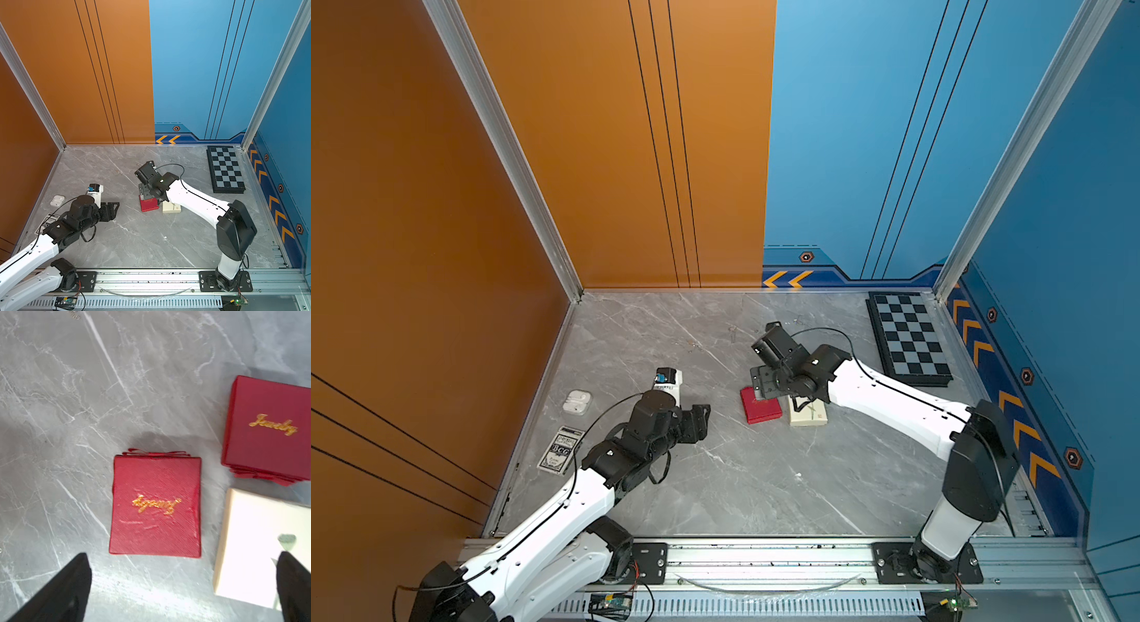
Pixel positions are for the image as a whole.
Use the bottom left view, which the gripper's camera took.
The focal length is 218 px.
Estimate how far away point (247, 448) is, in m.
0.209
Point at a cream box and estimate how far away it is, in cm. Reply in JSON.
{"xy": [265, 546], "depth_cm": 19.6}
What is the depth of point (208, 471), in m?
0.243
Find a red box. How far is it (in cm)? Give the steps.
Pixel: (156, 506)
Endpoints: (113, 500), (199, 504)
Size in the image = sqrt((199 - 113)^2 + (504 - 500)^2) = 86 px
Actual size: about 8.1 cm
Depth = focal length * actual size / size in the image = 218 * 8.1 / 86 = 20.5 cm
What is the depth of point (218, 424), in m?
0.250
